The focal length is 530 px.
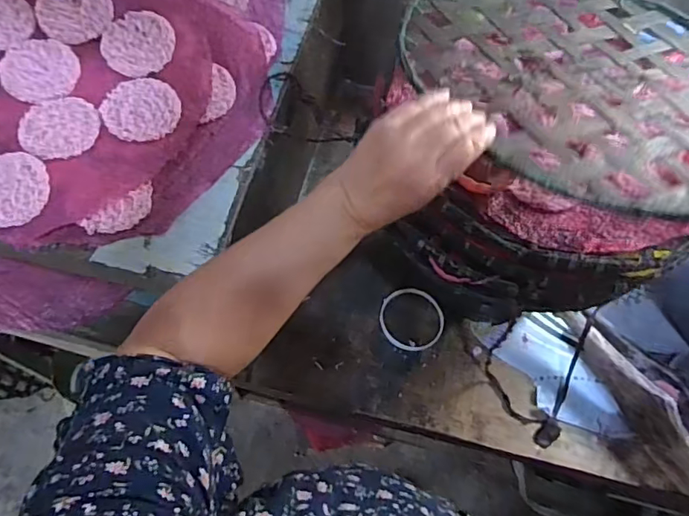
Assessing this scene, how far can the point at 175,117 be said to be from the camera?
1.887 ft

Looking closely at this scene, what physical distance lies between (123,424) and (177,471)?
0.042m

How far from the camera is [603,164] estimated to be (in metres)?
0.406

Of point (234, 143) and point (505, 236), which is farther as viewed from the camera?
point (234, 143)

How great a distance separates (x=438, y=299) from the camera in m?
0.754

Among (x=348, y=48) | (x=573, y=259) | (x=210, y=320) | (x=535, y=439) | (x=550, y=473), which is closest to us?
(x=210, y=320)

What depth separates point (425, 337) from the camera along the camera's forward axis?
0.731 meters

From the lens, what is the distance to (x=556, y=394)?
0.692m

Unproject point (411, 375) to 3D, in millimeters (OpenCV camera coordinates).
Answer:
(90, 159, 707)

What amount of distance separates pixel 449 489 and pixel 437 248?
1.072m

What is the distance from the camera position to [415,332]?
0.734 meters

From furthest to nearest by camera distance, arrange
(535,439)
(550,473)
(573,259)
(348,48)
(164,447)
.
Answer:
(550,473), (348,48), (535,439), (573,259), (164,447)

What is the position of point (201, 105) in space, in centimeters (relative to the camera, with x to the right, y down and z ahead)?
(-15.3, -16.3, 58.4)

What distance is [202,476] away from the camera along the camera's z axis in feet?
0.993

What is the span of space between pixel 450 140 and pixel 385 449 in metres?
1.200

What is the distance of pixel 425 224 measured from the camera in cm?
51.5

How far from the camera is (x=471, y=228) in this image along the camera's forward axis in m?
0.460

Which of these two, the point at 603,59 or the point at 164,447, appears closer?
the point at 164,447

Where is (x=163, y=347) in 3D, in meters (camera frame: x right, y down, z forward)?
(-0.123, 0.061, 0.360)

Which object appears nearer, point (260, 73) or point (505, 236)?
point (505, 236)

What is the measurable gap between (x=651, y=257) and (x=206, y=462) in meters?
0.389

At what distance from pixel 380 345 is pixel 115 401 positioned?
0.446 m

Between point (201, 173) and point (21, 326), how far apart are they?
0.378 m
